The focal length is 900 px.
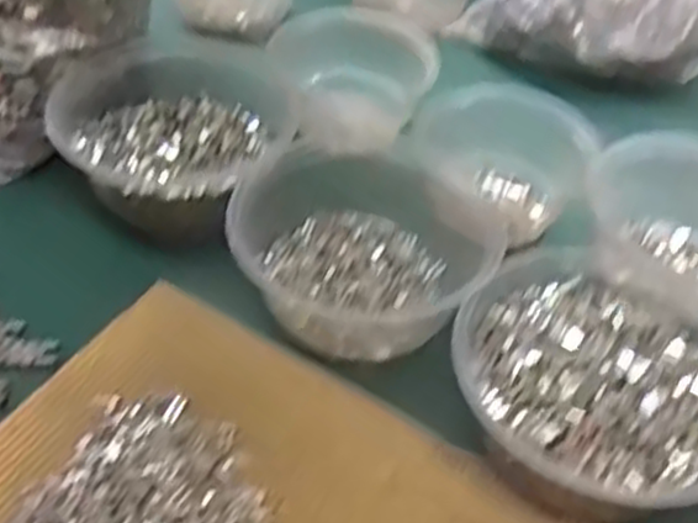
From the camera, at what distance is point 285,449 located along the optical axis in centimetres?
41.6

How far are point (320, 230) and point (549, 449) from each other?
7.13 inches

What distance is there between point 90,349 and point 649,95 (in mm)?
447

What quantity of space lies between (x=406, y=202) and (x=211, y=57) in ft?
0.700

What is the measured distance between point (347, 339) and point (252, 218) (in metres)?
0.082

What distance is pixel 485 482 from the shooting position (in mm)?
415

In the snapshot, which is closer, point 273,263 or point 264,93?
point 273,263

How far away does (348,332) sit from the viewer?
0.461 metres

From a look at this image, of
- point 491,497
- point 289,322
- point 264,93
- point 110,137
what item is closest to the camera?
point 491,497

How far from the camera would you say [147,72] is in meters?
0.597

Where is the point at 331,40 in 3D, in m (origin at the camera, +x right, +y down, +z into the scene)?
(-0.012, -0.147, 0.596)

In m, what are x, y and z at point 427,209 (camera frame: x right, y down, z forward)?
(0.045, -0.030, 0.521)

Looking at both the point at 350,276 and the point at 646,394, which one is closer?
the point at 646,394

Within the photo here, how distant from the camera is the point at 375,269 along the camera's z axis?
49.4 centimetres

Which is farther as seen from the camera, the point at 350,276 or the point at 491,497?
the point at 350,276

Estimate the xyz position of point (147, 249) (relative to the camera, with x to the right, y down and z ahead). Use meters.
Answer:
(-0.117, -0.007, 0.526)

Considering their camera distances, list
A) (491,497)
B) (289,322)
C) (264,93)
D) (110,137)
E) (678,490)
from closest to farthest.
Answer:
(678,490), (491,497), (289,322), (110,137), (264,93)

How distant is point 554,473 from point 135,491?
17.4cm

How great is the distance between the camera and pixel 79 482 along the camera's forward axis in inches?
15.10

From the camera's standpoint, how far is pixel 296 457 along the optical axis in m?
0.415

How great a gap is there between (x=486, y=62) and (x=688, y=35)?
14.0 cm

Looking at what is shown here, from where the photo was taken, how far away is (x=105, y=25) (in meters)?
0.507

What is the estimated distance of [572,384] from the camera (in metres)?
0.392
